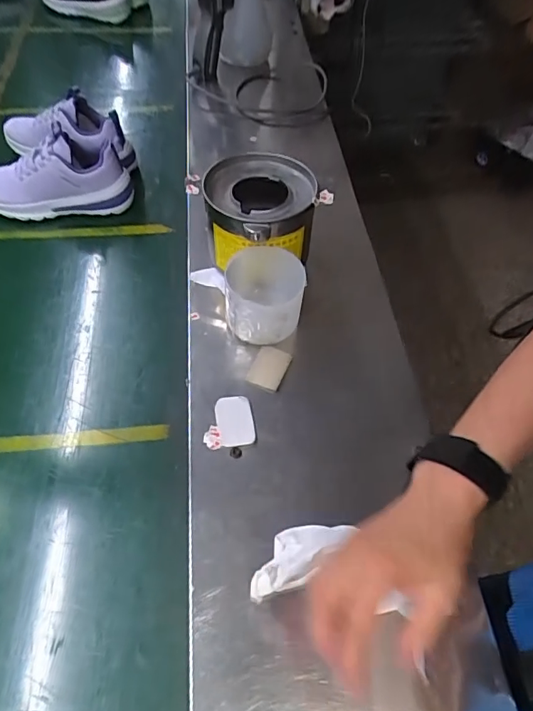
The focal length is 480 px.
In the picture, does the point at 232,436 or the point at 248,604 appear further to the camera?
the point at 232,436

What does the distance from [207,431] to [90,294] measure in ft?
0.909

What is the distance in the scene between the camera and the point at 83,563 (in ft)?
1.532

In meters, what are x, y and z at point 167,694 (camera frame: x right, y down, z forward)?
(-0.085, 0.290, 0.408)

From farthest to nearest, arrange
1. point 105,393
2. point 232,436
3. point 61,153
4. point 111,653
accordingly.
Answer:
point 61,153 → point 105,393 → point 232,436 → point 111,653

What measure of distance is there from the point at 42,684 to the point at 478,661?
0.408 m

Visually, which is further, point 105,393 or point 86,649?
point 105,393

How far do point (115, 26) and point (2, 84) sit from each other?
1.115 ft

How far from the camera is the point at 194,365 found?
554 mm

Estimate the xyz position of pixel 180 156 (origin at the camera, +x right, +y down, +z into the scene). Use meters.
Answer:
(-0.141, -0.328, 0.786)

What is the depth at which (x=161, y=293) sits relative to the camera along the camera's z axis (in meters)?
0.684

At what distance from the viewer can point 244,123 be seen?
2.840 feet

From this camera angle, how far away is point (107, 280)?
667 mm

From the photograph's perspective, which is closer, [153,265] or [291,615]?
[291,615]

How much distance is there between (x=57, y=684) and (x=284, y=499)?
0.252m

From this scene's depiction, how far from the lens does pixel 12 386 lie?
57.1 cm

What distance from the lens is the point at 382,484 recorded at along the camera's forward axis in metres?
0.495

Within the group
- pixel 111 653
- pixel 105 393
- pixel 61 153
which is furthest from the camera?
pixel 61 153

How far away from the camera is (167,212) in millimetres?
738

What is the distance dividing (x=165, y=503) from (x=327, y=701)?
0.230 metres

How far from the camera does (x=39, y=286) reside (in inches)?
25.96

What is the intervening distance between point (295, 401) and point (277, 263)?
0.166 meters

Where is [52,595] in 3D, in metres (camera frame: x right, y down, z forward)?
(-0.201, 0.226, 0.449)
